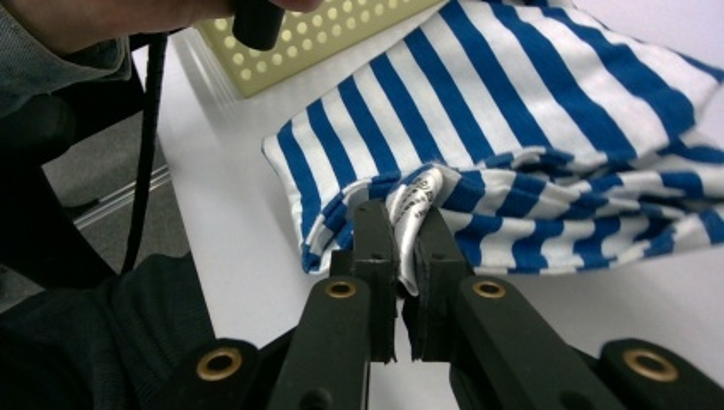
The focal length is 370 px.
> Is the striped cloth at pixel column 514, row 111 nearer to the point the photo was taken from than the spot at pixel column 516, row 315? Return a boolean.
false
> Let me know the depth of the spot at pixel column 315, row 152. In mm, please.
167 millimeters
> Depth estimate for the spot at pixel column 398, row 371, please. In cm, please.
17.5 centimeters
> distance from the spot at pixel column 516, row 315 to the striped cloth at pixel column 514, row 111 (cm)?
9.2 centimeters
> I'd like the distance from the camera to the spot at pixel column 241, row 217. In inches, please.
9.9 inches
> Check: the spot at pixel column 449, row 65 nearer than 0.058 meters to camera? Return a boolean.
false
